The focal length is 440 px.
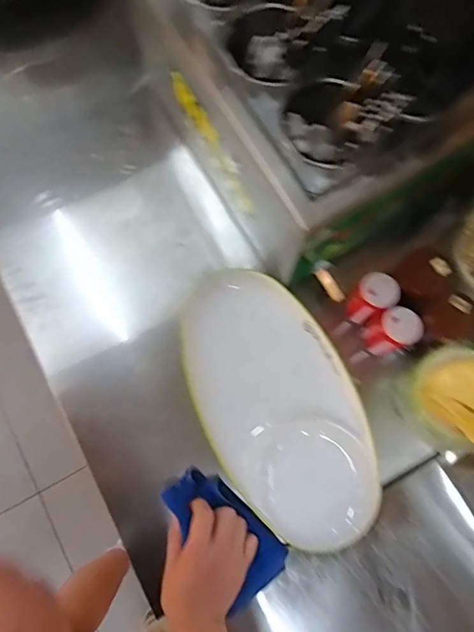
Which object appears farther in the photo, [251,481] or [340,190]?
[251,481]

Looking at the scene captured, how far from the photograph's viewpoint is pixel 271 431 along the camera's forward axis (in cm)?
57.1

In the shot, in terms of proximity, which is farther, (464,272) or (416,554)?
(416,554)

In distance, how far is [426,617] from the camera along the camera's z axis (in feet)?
1.848

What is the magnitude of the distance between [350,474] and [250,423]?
14.0cm

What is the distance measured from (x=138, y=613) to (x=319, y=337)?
104.4 centimetres

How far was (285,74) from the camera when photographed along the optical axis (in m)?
0.456

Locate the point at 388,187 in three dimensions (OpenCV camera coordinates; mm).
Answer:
(158, -134, 463)

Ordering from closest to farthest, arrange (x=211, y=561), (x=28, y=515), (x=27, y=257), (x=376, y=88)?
(x=376, y=88), (x=211, y=561), (x=27, y=257), (x=28, y=515)

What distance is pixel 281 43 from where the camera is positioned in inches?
16.11

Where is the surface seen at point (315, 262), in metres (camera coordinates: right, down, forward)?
(0.103, -0.070, 0.587)

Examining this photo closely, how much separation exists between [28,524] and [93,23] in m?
1.312

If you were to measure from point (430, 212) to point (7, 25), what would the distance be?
2.572 feet

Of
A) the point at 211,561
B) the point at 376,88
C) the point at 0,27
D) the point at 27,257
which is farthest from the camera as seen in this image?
the point at 0,27

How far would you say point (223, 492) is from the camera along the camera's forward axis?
55.5 centimetres

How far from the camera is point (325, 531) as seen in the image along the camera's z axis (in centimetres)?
54.1

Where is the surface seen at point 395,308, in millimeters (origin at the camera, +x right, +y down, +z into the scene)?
(195, -9, 545)

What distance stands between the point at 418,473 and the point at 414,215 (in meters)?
0.362

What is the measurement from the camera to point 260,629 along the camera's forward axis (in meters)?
0.567

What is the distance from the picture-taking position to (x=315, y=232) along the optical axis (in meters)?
0.452

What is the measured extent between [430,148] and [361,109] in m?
0.122

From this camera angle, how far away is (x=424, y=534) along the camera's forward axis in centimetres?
58.7

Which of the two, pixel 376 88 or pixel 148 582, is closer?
pixel 376 88
